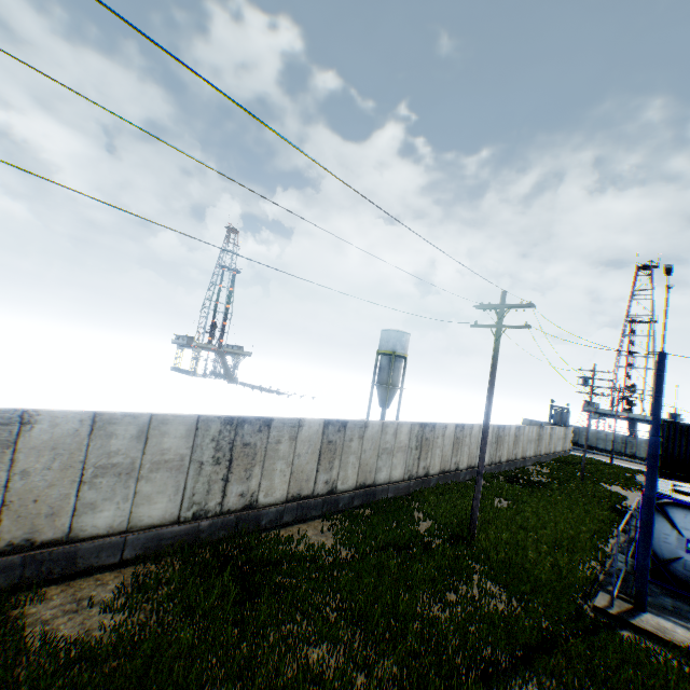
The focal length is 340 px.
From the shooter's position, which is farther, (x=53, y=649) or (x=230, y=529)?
(x=230, y=529)

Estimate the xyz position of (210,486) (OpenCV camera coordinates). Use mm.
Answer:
(-3921, 4141, 10078)

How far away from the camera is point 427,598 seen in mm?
9359

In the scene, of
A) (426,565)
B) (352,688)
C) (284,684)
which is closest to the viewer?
(284,684)

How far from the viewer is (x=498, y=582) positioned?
33.8 ft

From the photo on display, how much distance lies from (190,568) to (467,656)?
654 centimetres

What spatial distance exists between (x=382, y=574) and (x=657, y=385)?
403 inches

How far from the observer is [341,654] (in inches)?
276

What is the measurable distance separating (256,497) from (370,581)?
14.0 feet

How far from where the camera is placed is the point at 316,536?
466 inches

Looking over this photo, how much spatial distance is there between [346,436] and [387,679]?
8072 millimetres

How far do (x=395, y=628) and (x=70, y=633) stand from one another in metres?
6.61

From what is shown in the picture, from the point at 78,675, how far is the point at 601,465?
1873 inches

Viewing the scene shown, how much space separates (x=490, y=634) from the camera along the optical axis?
8.20 metres

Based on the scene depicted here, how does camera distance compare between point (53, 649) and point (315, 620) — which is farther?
point (315, 620)

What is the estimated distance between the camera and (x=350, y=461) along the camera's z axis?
14383 millimetres

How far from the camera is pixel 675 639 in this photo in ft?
29.8

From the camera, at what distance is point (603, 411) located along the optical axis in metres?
62.5

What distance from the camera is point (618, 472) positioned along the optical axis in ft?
116

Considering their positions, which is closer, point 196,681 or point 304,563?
point 196,681

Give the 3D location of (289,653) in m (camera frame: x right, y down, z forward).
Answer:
(-1.05, 5.86, 6.55)

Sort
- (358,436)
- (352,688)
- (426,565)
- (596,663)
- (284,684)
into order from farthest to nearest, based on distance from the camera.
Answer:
(358,436) → (426,565) → (596,663) → (352,688) → (284,684)

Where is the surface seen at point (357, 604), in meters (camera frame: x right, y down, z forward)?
(0.28, 5.90, 7.86)
